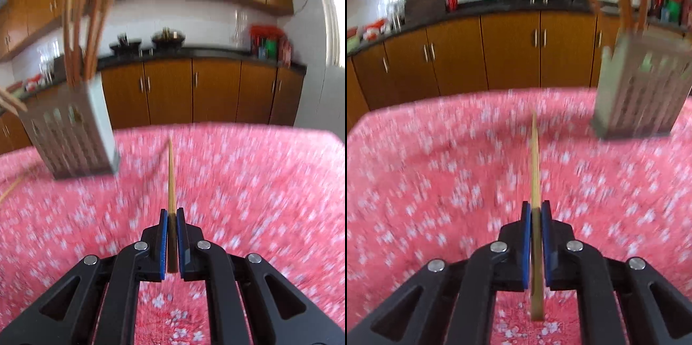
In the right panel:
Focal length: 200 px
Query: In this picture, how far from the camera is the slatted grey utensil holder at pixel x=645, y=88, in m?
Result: About 0.19 meters
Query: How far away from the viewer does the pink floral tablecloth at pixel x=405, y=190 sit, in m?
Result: About 0.21 meters
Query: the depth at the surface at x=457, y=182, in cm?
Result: About 22 centimeters
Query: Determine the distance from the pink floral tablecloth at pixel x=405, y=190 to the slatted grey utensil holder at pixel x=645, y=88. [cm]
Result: About 31 centimeters
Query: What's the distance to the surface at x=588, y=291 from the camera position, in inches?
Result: About 2 inches
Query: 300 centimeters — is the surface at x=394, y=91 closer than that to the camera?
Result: Yes
